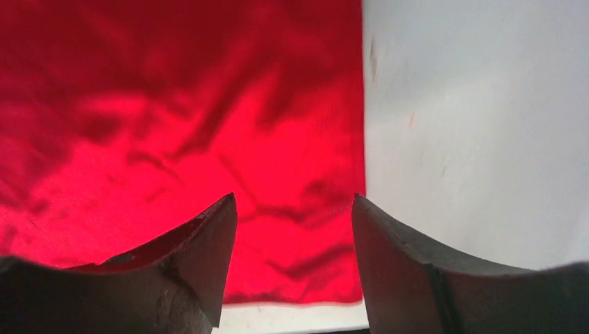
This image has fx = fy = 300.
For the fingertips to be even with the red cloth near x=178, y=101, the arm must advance 2 inches.
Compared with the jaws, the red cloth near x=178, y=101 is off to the left.
